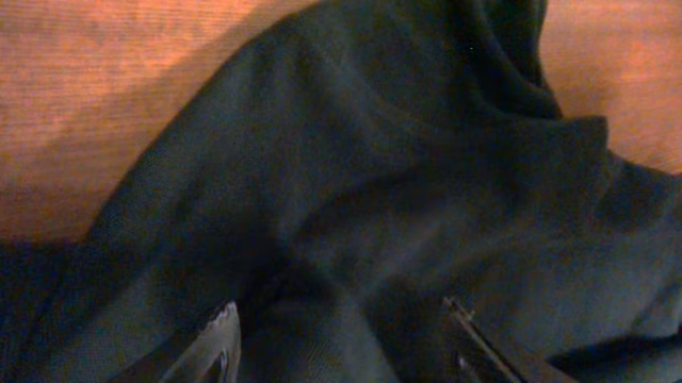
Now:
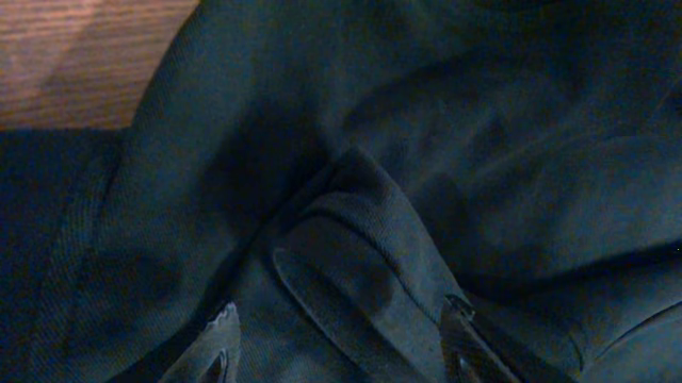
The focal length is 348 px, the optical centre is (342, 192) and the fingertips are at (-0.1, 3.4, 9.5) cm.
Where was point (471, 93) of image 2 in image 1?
[418, 203]
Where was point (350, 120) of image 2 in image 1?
[304, 229]
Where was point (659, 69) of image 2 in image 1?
[584, 188]
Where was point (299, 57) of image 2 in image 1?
[260, 170]
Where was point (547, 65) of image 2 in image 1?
[488, 179]
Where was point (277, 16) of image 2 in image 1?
[241, 131]
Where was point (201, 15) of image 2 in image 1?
[176, 129]
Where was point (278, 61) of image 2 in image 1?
[239, 174]
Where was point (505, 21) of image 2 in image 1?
[452, 138]
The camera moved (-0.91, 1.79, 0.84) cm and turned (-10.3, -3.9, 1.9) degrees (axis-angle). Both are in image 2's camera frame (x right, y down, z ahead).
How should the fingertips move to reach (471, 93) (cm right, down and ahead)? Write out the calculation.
In image 1: (418, 203)
Lens distortion: small
Without the rotation = (418, 203) rotated by (10.3, 3.9, -1.9) degrees = (444, 137)
Shift in y = 137 − 93 = 44 px
Pixels from centre = 137 − 192 = -55 px
Depth = (focal length × move down − pixels from centre × move ahead) / shift = (348 × 1.79 − (-55) × 0.84) / 44 = (622.92 − (-46.2)) / 44 = 669.12 / 44 = 15.2 cm
Right of the camera = (x − centre x) × depth / focal length = (471 − 342) × 15.2 / 348 = 5.6 cm
Down from the camera = (y − centre y) × depth / focal length = (93 − 192) × 15.2 / 348 = -4.3 cm
Offset = (right, down, depth) − fingertips = (5.6, -4.3, 15.2) − (-0.1, 3.4, 9.5) = (5.7, -7.7, 5.7) cm
If I closed now, would that point be between the fingertips? no
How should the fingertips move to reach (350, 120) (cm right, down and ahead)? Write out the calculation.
In image 1: (304, 229)
Lens distortion: small
Without the rotation = (304, 229) rotated by (10.3, 3.9, -1.9) degrees = (328, 167)
Shift in y = 167 − 120 = 47 px
Pixels from centre = 167 − 192 = -25 px
Depth = (focal length × move down − pixels from centre × move ahead) / shift = (348 × 1.79 − (-25) × 0.84) / 47 = (622.92 − (-21)) / 47 = 643.92 / 47 = 13.7 cm
Right of the camera = (x − centre x) × depth / focal length = (350 − 342) × 13.7 / 348 = 0.3 cm
Down from the camera = (y − centre y) × depth / focal length = (120 − 192) × 13.7 / 348 = -2.8 cm
Offset = (right, down, depth) − fingertips = (0.3, -2.8, 13.7) − (-0.1, 3.4, 9.5) = (0.4, -6.2, 4.2) cm
If I closed now, would that point be between the fingertips? no
